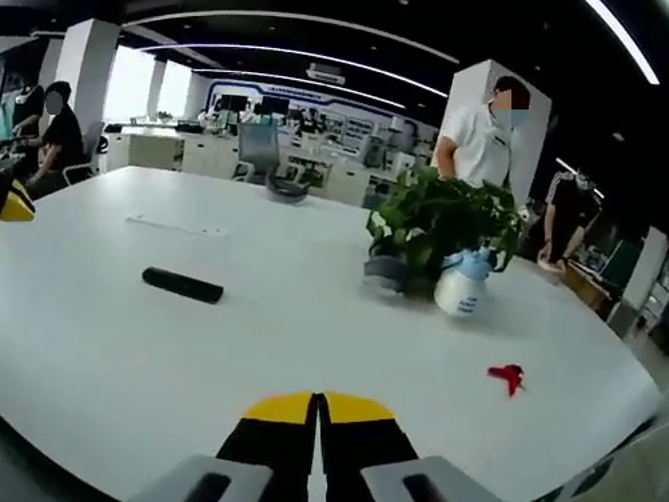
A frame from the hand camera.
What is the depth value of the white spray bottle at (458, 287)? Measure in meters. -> About 0.533 meters.
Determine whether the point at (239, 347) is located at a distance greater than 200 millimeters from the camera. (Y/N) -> Y.
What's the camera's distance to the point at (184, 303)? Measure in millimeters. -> Roughly 388 millimeters from the viewpoint.
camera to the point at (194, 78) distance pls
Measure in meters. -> Its depth is about 5.163 meters.
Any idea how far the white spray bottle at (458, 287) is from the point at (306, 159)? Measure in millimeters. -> It's about 2643 millimeters.
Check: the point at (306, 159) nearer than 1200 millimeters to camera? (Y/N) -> N.
